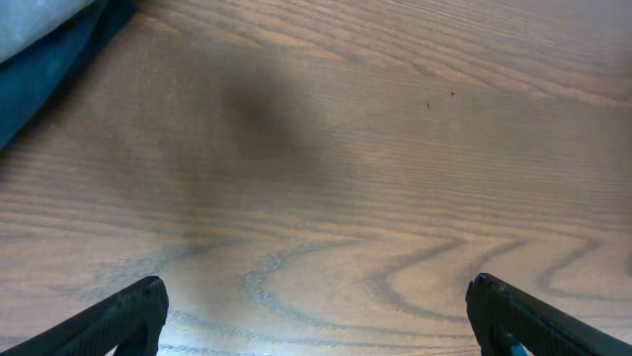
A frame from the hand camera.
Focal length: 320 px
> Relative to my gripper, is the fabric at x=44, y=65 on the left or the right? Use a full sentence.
The fabric at x=44, y=65 is positioned to the gripper's left.
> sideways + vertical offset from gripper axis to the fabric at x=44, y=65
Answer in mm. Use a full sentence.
To center the fabric at x=44, y=65 on the tool axis, the gripper moves 168 millimetres left and 48 millimetres up.
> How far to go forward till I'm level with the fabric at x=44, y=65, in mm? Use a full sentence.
The fabric at x=44, y=65 lies ahead of the gripper tips, along the gripper axis, by 134 millimetres.
